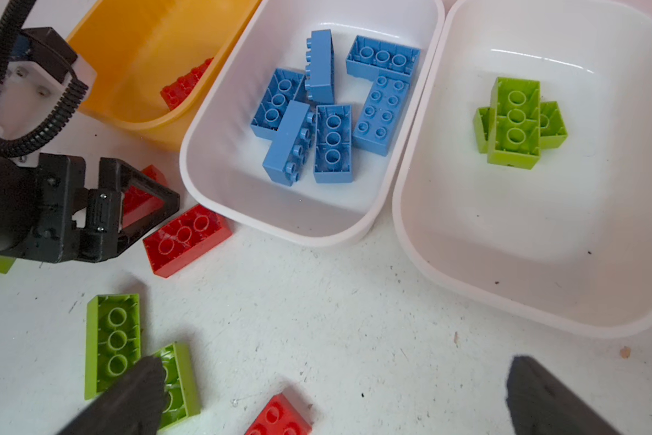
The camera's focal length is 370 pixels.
Input: Suppose the blue lego at column 331, row 115 and the red lego at column 140, row 202 switched positions. On which side of the blue lego at column 331, row 115 would the red lego at column 140, row 202 then be, left or right?
A. left
B. right
Output: B.
Input: Suppose an object were set at the exact midpoint of the blue lego at column 331, row 115 and the red lego at column 140, row 202. Would it show up left of the blue lego at column 331, row 115 in the image?
A. no
B. yes
Output: B.
